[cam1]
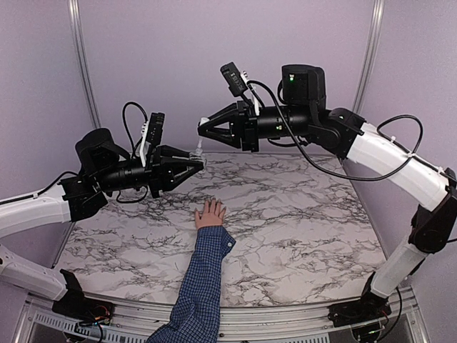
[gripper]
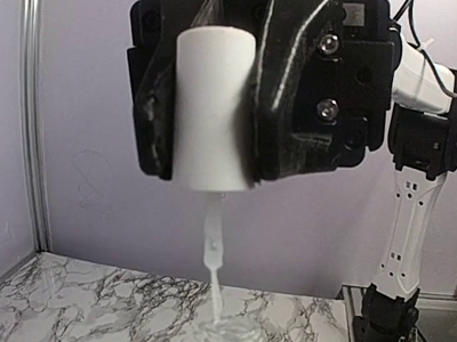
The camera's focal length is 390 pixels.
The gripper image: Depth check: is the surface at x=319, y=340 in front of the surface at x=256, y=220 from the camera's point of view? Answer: yes
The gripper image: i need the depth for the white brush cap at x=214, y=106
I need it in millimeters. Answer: 68 millimetres
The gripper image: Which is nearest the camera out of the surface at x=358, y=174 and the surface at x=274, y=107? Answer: the surface at x=274, y=107
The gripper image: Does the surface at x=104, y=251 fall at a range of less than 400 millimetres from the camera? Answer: no
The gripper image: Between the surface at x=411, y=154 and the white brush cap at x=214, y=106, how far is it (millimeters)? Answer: 442 millimetres
